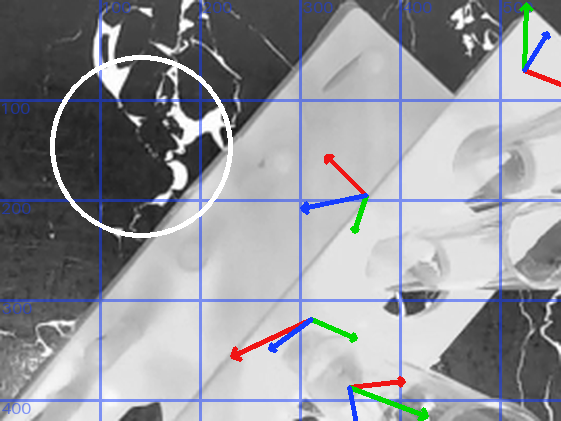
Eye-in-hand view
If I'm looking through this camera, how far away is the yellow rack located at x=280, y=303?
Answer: 7.7 in.
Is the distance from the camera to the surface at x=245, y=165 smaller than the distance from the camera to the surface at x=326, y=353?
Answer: No.
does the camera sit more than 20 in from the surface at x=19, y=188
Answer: No.
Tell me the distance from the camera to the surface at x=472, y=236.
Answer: 6.8 in.
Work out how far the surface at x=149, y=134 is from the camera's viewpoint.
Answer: 11.2 in.
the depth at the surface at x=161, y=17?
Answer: 11.3 in.
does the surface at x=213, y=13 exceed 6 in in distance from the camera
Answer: Yes.
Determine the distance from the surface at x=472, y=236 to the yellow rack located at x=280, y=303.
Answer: 1.9 in.
